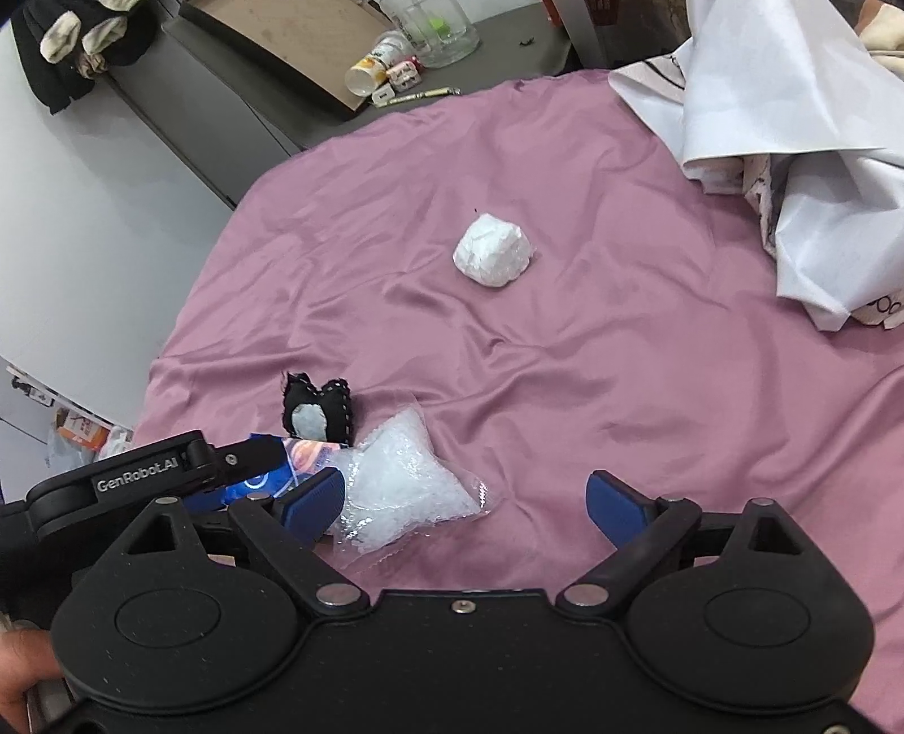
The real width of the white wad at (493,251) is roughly 4.5cm.
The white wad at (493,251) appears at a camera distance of 24.1cm.
